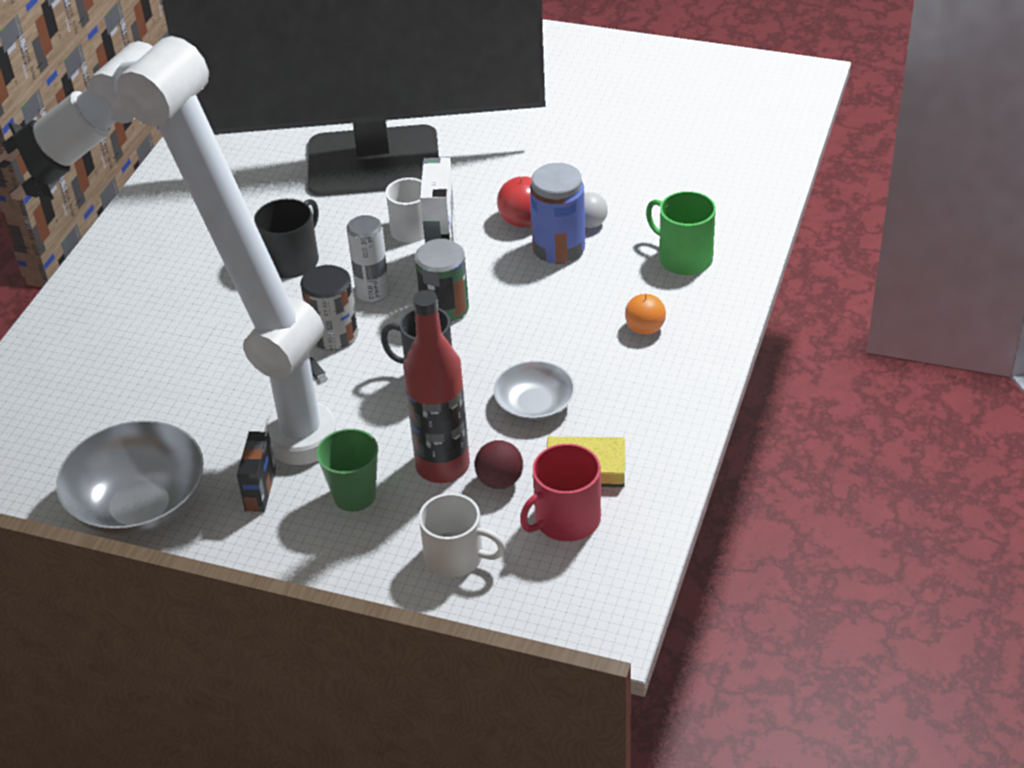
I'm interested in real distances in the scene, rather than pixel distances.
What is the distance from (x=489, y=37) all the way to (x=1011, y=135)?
3.165 ft

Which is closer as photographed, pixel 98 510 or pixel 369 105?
pixel 98 510

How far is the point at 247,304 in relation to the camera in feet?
7.167

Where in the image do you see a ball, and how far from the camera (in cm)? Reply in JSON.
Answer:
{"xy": [498, 464], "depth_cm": 225.1}

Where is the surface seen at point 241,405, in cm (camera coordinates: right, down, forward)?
(-38.8, 3.1, 243.7)

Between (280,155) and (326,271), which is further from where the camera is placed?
(280,155)

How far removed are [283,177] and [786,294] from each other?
3.999 feet

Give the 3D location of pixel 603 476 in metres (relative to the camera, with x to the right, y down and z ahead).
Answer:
(0.123, 0.124, 2.276)

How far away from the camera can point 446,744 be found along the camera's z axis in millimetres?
2067

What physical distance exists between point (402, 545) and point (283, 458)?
229mm

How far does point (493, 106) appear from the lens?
278.4 cm

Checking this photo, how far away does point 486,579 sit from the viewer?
2185 millimetres

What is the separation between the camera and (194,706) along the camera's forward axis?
2200 mm

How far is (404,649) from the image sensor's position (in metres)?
1.955

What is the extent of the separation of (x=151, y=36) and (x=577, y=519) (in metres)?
2.152

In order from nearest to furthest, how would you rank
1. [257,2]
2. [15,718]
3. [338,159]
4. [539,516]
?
[539,516]
[15,718]
[257,2]
[338,159]

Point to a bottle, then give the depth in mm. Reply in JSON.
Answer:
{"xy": [435, 398], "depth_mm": 2198}

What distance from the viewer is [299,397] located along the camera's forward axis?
2.284 meters

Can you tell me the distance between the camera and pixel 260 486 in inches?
88.80
